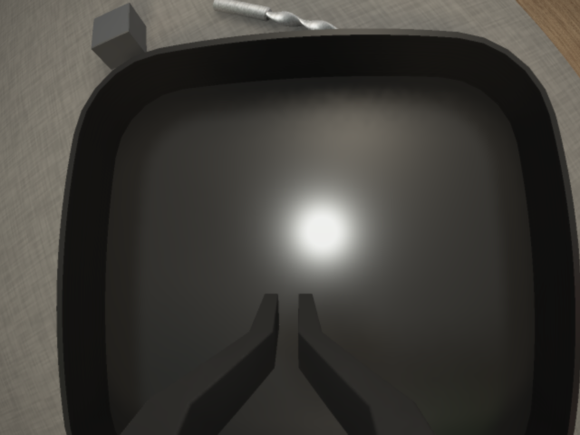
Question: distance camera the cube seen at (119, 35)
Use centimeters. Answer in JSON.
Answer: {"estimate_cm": 19.3}

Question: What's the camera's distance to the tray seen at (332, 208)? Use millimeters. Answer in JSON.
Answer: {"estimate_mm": 182}

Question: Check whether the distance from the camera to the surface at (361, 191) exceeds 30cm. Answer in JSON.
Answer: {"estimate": false}

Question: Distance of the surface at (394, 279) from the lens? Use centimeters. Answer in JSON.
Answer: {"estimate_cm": 17.2}

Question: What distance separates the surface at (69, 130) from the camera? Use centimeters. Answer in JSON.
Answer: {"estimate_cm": 21.7}

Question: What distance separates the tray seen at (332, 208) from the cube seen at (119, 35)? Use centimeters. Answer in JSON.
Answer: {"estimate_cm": 17.0}

